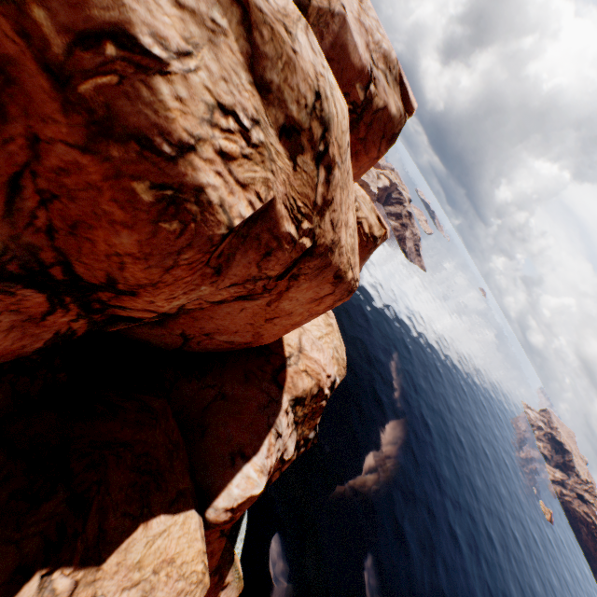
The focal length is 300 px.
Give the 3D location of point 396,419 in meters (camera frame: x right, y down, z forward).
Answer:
(19.40, 23.81, 58.84)

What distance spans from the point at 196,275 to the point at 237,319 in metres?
6.44

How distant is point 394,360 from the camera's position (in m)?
70.4

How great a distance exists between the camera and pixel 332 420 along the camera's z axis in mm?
44188

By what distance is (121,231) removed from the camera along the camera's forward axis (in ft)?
16.6

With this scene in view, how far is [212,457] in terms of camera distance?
15.0 m

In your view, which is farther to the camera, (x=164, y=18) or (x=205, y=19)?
(x=205, y=19)

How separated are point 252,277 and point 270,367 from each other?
36.3 ft

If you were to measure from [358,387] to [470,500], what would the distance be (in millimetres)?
43334

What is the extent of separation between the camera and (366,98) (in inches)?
558

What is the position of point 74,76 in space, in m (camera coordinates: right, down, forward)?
(-3.23, -3.20, 4.30)

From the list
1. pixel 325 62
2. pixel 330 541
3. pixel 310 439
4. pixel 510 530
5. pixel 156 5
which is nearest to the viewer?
pixel 156 5

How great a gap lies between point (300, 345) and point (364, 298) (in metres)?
55.3

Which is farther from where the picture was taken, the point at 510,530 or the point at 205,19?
the point at 510,530

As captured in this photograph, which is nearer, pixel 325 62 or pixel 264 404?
pixel 325 62

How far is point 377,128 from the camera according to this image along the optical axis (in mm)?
16031

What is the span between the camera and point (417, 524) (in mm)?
48375

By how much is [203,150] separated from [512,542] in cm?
10966

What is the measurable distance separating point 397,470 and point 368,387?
14.2 meters

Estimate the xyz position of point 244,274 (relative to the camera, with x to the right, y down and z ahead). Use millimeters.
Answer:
(-1480, -656, 8234)

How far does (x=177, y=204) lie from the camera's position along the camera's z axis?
5504mm

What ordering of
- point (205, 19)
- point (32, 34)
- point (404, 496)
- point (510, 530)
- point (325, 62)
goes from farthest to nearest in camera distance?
point (510, 530) → point (404, 496) → point (325, 62) → point (205, 19) → point (32, 34)

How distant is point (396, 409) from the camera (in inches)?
2392
